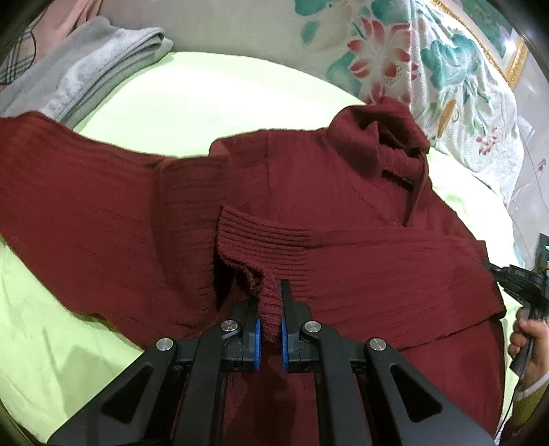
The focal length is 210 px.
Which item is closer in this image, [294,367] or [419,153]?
[294,367]

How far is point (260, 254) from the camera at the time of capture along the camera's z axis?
0.135 meters

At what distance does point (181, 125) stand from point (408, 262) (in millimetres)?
272

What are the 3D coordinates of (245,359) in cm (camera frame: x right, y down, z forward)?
(-0.8, 4.3, 6.5)

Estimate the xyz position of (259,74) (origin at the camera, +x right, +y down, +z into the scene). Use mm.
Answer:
(-16, -248, 270)

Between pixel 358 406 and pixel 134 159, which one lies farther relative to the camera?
pixel 134 159

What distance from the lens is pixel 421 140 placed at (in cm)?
27.9

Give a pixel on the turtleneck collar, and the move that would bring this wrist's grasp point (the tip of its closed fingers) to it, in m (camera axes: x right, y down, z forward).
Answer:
(388, 137), offset (0.179, -0.179, 0.136)

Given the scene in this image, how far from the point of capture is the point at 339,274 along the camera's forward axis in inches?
5.94

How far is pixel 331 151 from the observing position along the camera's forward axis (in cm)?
22.1

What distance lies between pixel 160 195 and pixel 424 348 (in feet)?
0.848

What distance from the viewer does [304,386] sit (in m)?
0.104

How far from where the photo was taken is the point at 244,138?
179 mm

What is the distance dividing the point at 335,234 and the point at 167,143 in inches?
6.86

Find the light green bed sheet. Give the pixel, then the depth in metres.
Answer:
(213, 103), 0.217 metres

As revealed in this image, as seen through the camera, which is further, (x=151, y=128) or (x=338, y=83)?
(x=338, y=83)

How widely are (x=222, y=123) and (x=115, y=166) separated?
0.393 ft

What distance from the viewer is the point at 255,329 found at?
0.078 m

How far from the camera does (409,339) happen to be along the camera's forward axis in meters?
0.139

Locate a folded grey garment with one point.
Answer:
(103, 58)
